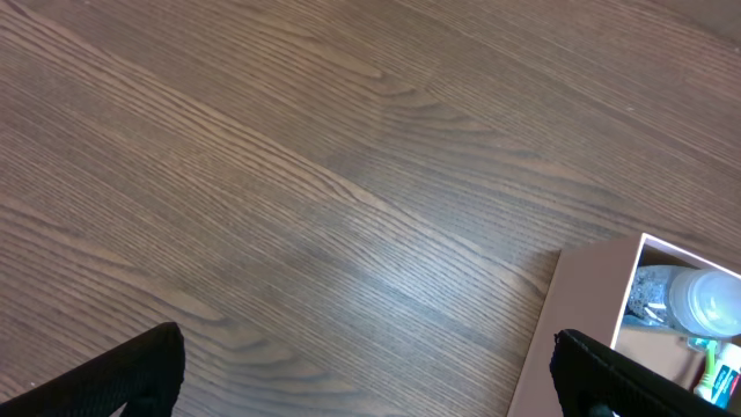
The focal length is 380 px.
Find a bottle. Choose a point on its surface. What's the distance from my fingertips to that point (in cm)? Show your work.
Where the fingertips would meet: pixel (368, 342), depth ≈ 9.5 cm
Bottle: pixel (683, 299), depth ≈ 24.1 cm
Forward = object depth - fingertip depth = 24.1 - 9.5 = 14.6 cm
Right of the fingertips ≈ 20.3 cm
Down from the fingertips ≈ 2.4 cm
Total distance = sqrt(forward^2 + right^2 + down^2) = sqrt(14.6^2 + 20.3^2 + 2.4^2) = 25.1 cm
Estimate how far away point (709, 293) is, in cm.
23.5
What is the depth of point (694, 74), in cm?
43.2
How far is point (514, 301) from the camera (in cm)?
35.3
